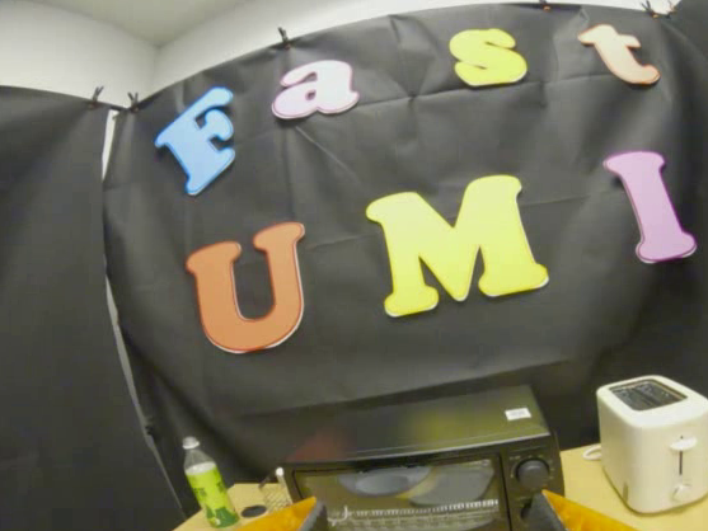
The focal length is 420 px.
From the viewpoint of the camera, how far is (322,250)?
0.938 metres

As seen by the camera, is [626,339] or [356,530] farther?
[626,339]

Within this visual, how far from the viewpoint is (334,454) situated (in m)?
0.425

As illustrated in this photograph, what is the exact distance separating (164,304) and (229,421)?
37.1cm

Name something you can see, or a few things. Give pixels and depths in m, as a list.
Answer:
- toaster oven (423,471): 0.383 m

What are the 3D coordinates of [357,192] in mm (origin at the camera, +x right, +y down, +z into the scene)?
(4, -198, 966)

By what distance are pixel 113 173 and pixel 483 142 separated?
1.068 metres

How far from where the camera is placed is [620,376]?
2.253 feet

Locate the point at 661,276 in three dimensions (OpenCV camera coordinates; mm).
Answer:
(634, -9, 704)

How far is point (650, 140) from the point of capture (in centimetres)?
77.9

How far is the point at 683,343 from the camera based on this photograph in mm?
664

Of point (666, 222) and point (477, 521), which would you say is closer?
point (477, 521)

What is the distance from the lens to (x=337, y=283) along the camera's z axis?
90.1 cm

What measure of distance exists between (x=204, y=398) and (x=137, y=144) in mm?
939

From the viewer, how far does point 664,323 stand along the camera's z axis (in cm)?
68.6

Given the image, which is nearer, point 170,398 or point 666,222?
point 666,222

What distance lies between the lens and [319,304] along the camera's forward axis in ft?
2.937

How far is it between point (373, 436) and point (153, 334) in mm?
724
